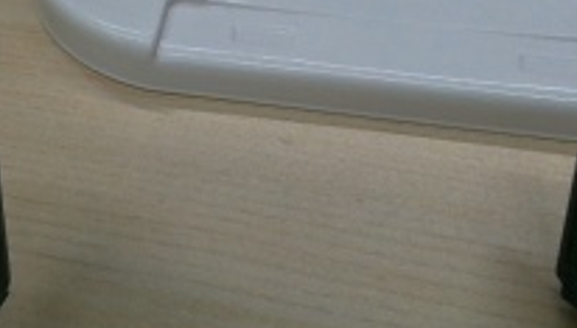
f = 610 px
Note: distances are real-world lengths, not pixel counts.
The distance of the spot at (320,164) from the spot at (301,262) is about 0.020 m.
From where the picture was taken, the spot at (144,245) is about 0.108 m away.
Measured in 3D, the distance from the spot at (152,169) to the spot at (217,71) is 0.023 m.
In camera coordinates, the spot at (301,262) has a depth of 0.108 m.
